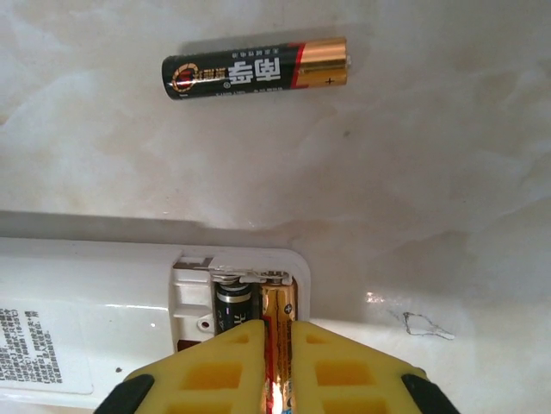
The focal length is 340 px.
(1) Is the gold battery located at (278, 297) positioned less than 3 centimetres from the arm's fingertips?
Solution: Yes
